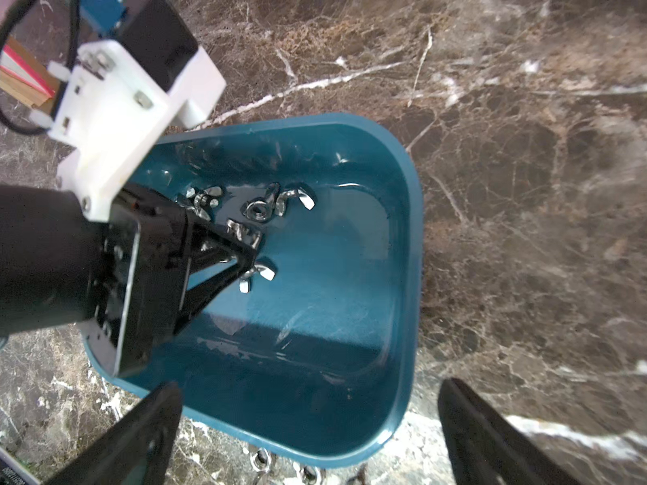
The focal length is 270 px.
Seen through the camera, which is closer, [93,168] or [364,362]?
[93,168]

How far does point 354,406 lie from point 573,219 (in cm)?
16.1

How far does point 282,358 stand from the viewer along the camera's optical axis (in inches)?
8.14

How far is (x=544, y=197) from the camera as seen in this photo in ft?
0.55

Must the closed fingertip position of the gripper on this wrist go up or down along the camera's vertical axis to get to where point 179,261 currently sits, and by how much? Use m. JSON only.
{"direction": "up", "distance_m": 0.043}

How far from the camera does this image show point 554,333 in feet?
0.53

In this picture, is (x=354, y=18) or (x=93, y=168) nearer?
(x=93, y=168)

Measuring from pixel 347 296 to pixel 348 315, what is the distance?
0.041 feet

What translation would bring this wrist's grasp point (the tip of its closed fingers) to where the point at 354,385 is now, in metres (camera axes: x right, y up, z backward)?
(0.027, -0.040, -0.091)

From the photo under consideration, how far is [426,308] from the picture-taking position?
0.597ft

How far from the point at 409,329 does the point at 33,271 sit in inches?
5.77

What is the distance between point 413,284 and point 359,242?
78 mm

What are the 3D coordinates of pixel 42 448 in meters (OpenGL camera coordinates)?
(-0.340, -0.233, -0.303)

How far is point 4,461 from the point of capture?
0.32 meters

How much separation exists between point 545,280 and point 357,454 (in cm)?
13.6

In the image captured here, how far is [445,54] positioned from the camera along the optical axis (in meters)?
0.19

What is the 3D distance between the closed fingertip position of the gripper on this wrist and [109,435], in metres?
0.06

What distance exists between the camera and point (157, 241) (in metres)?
0.10

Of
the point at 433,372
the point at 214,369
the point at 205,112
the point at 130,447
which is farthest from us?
the point at 214,369

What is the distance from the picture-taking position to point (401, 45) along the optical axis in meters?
0.20

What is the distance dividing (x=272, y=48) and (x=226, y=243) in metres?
0.18

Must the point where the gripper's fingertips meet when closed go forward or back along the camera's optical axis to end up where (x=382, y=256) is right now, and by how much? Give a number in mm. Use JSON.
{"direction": "forward", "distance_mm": 96}

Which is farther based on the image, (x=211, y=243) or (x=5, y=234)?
(x=211, y=243)

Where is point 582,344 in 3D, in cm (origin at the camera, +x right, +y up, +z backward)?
(13.8, -5.1, -15.6)

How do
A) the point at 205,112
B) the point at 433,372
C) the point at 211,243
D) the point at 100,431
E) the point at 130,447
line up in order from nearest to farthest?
the point at 130,447, the point at 205,112, the point at 211,243, the point at 433,372, the point at 100,431

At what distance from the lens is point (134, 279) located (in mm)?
99

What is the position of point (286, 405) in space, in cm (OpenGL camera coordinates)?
(-2.4, -9.5, -16.9)
